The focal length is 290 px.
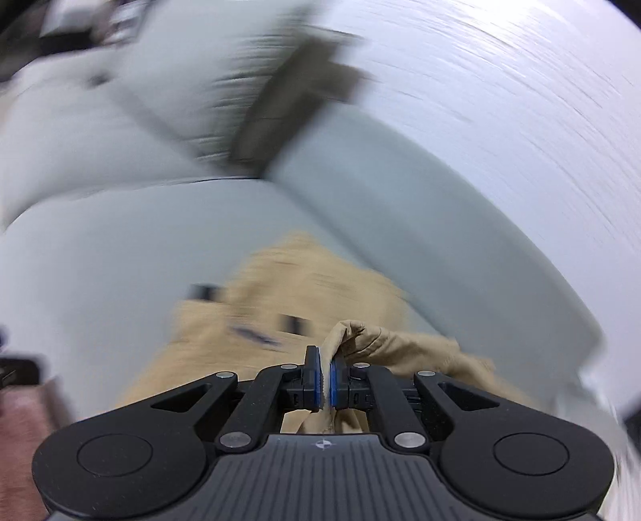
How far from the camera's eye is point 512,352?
517 millimetres

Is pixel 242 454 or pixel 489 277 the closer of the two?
pixel 242 454

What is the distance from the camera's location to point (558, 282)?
1.503 feet

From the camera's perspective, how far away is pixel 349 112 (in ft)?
2.062

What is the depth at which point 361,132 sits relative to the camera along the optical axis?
2.033 ft

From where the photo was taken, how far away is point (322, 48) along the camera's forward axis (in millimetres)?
578

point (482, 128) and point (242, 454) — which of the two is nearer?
point (242, 454)

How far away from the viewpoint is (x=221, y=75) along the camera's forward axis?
1.801ft

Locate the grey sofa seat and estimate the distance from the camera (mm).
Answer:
(120, 248), 319 mm

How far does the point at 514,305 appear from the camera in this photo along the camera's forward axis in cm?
50.9

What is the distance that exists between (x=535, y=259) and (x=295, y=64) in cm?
67.6

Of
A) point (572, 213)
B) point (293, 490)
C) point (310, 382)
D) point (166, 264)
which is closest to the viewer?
point (293, 490)

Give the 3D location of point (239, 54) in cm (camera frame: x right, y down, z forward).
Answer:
(-18.9, -51.2, 52.8)

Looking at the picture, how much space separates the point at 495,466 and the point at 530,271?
0.578m

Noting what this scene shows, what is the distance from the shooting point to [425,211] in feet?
1.891

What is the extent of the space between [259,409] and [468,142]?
720 millimetres

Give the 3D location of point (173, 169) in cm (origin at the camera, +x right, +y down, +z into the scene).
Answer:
(-30.0, -22.2, 52.7)

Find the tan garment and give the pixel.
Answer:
(384, 341)

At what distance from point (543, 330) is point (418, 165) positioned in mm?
426
